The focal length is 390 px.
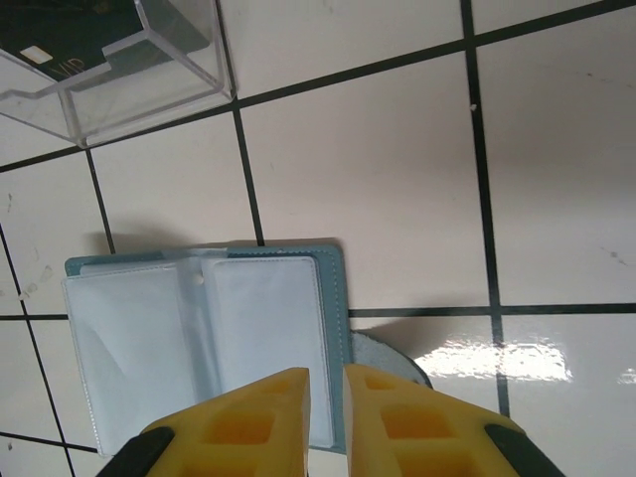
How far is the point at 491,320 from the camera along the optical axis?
0.508 ft

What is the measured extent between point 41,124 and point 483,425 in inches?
9.34

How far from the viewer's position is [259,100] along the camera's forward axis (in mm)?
172

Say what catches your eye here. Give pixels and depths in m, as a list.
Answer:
- opened card holder [248,338]: 0.198 m

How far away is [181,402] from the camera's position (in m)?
0.213

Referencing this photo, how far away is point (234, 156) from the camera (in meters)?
0.183

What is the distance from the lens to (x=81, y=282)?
20.3 centimetres

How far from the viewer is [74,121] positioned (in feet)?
0.689

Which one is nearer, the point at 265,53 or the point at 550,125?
the point at 550,125

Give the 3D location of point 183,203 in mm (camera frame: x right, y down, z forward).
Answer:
(-68, -20, 200)

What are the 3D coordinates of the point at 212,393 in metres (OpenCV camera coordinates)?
(-0.057, 0.080, 0.209)

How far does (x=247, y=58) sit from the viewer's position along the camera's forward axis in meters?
0.170

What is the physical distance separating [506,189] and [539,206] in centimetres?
1.3

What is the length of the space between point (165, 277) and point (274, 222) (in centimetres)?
6.6

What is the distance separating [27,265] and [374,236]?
0.238 m

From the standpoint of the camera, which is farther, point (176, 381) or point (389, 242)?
point (176, 381)

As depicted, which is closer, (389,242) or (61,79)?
(389,242)

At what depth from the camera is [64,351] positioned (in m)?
0.265
